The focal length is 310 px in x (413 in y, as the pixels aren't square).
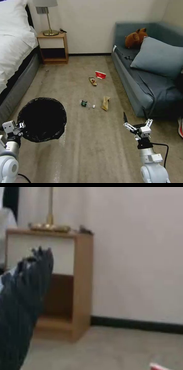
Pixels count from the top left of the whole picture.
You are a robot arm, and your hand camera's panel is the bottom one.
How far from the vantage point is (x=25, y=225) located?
2111mm

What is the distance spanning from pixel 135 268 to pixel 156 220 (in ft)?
0.859

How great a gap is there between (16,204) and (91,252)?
1.856 ft

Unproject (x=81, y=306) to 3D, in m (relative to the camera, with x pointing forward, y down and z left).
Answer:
(1.807, 0.118, 0.045)

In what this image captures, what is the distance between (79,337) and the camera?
5.806 ft

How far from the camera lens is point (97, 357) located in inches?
59.81

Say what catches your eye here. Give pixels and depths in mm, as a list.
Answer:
- nightstand [63,282]: 1827 mm

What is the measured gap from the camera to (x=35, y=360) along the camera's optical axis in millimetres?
1484

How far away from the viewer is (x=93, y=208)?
6.505 ft

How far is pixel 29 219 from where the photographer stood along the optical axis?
210.0cm

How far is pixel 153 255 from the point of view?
187.8 centimetres

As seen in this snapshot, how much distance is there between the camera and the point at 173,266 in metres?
1.843

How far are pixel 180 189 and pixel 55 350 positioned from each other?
1.005 metres

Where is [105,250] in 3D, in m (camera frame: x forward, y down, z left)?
(1.967, -0.135, -0.101)

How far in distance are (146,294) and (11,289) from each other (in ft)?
6.038
